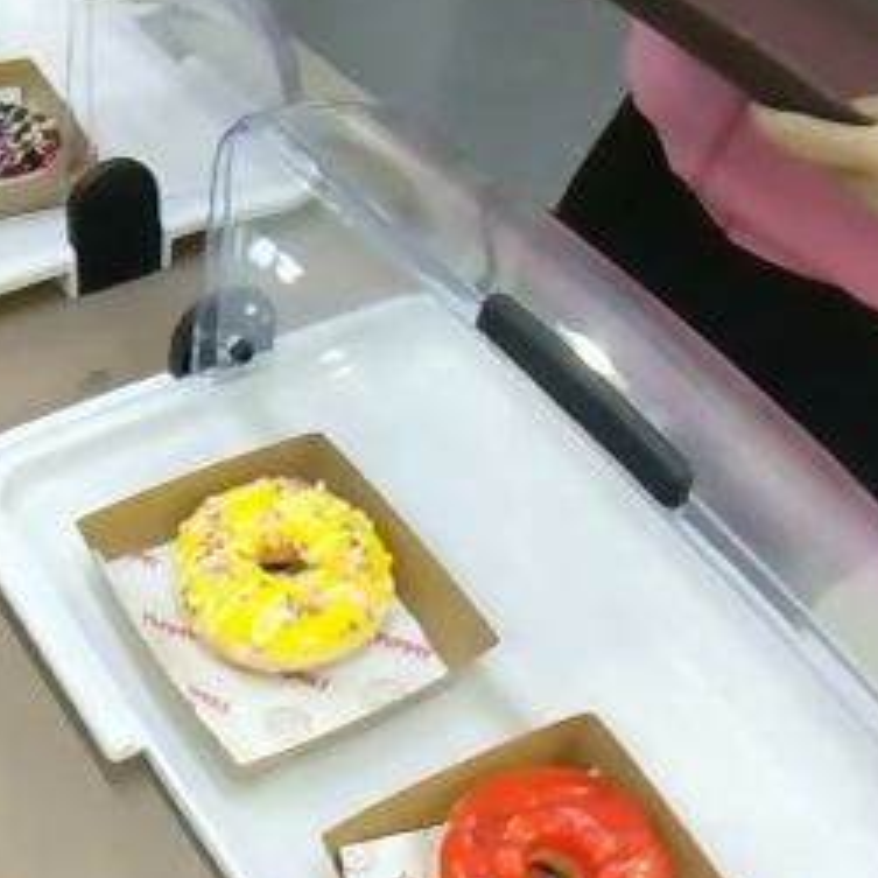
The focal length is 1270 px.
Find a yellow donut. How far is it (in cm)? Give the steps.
Position in the image: (278, 564)
Endpoints: (180, 588), (388, 562)
Size in pixels = √((388 − 180)² + (588 − 562)²) = 210 px
Real size ≈ 9.1 cm
Depth = focal length × real size / size in pixels = 1270 × 9.1 / 210 = 55.0 cm
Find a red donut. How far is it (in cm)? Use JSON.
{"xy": [550, 855], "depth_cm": 46.0}
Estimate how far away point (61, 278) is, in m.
0.694
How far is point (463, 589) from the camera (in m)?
0.571
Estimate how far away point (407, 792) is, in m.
0.474
